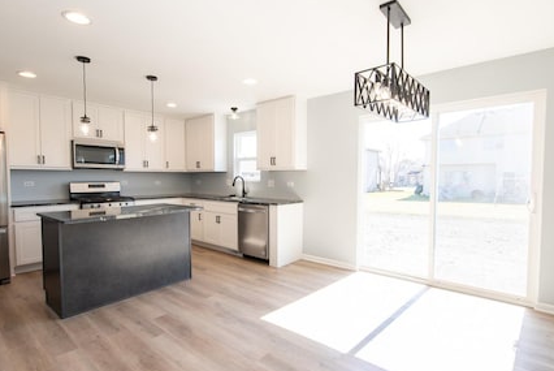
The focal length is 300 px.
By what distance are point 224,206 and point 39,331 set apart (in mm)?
2877

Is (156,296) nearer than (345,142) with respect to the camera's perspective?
Yes

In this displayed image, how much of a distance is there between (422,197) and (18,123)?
529cm

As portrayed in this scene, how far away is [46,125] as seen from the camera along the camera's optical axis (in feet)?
13.5

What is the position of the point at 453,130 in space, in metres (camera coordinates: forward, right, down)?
(3.50, 1.98, -0.61)

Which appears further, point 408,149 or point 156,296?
point 408,149

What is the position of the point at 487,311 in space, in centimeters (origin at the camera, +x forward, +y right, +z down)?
(294, 199, 121)

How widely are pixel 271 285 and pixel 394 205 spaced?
6.27 feet

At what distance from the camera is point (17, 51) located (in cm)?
268

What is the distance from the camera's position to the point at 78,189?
15.2 feet

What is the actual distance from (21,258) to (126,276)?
1845 millimetres

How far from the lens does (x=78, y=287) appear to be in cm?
271

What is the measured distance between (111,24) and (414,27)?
7.67 ft

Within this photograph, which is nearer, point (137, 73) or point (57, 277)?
point (57, 277)

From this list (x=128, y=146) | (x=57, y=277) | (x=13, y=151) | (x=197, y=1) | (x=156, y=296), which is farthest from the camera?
(x=128, y=146)

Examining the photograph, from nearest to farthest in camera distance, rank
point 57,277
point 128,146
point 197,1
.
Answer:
point 197,1 < point 57,277 < point 128,146

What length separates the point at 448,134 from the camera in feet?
11.6

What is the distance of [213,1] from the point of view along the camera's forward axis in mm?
2000

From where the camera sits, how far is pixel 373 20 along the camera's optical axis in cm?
228

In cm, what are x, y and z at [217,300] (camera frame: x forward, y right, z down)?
(311, -63, 121)

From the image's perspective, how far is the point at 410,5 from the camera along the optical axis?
2.09 metres

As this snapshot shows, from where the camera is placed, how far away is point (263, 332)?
2.48 m

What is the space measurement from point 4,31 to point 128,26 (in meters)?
1.01
